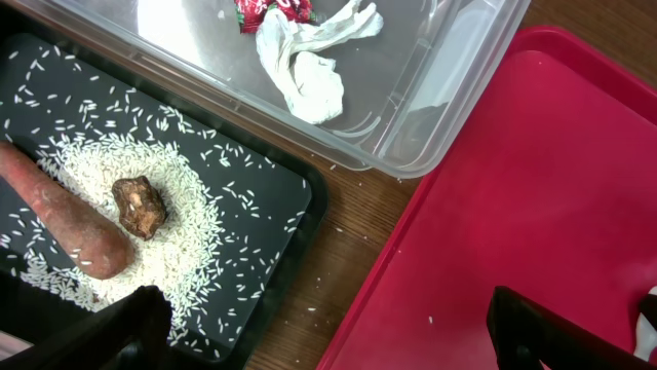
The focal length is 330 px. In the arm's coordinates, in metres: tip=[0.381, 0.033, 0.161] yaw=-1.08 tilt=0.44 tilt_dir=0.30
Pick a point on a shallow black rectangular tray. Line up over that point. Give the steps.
Shallow black rectangular tray: at (28, 322)
Where the gripper would land: (308, 224)
Offset right in the picture ≈ -0.205 m
Offset up in the picture ≈ -0.071 m
Picture right, in the arm's axes = (cos(yaw), sin(yaw)) = (cos(-1.08), sin(-1.08)) = (0.471, -0.882)
Picture up, in the arm's axes = (-sin(yaw), cos(yaw)) = (0.882, 0.471)
Move = offset right × picture right + offset up × picture up = -0.205 × (0.471, -0.882) + (-0.071) × (0.882, 0.471) = (-0.159, 0.147) m
New position = tip + move = (0.381, 0.033) + (-0.159, 0.147) = (0.222, 0.180) m
Length of the move = √((-0.159)² + 0.147²) = 0.217 m
Lined up before the move (within 0.02 m)? 0.217 ≥ 0.02, so no
